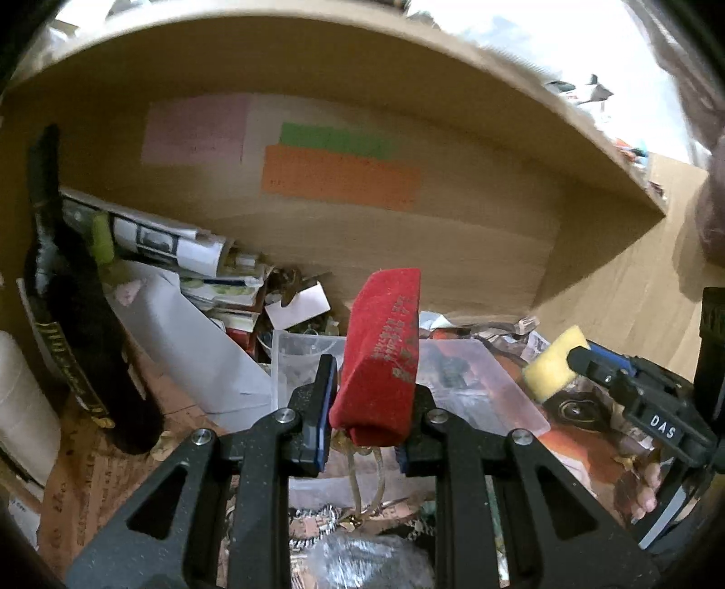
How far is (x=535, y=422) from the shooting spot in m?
0.223

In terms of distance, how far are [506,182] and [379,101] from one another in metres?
0.242

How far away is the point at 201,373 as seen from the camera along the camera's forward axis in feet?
0.754

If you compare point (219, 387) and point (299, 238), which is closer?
point (219, 387)

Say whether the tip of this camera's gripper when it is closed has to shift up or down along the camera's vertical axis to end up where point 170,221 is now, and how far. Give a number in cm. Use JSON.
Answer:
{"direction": "up", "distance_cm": 10.2}

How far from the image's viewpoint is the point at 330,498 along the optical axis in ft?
0.532

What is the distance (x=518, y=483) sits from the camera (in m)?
0.049

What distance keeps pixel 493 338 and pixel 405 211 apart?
326 millimetres

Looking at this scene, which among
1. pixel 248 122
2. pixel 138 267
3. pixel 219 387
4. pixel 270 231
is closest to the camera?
pixel 138 267

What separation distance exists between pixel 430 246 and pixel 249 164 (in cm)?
27.7

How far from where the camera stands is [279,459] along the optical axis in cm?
6.0

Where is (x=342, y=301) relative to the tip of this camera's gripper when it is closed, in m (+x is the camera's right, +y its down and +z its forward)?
(-0.029, -0.021, 0.285)

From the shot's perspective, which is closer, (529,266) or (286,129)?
(286,129)

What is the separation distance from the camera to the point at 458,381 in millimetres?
371

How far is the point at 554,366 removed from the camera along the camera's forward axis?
0.167 meters

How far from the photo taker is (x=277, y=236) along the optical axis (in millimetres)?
349

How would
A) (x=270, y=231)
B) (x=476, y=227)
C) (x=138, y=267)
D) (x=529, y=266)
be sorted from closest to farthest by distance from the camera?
(x=138, y=267) < (x=270, y=231) < (x=476, y=227) < (x=529, y=266)

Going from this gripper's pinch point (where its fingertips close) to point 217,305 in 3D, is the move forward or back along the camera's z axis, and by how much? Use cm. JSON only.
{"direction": "forward", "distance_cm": 11.5}

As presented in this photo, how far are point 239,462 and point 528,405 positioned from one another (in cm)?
28.7

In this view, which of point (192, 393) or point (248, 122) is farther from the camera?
point (248, 122)

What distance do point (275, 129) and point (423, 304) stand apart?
342mm

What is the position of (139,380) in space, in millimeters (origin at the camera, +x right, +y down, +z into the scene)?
(-208, 82, 189)

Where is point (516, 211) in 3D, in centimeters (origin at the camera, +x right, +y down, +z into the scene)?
(26.0, -13.6, 40.2)

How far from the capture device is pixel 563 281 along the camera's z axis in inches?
16.98

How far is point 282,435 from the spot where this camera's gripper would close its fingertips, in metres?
0.065

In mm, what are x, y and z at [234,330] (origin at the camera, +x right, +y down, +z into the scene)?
(-137, 40, 275)

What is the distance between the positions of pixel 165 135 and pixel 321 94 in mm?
205
